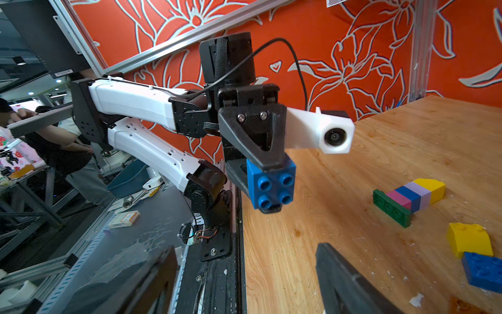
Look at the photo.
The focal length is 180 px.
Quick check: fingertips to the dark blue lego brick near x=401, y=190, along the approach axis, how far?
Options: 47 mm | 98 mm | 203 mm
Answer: 203 mm
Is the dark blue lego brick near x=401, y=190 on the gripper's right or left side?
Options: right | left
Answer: right
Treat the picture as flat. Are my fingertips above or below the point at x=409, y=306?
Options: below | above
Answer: above
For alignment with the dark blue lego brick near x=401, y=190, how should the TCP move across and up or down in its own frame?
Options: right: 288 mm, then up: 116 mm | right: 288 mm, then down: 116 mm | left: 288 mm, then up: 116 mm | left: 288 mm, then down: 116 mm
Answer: right: 288 mm, then down: 116 mm
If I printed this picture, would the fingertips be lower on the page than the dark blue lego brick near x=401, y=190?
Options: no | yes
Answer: yes
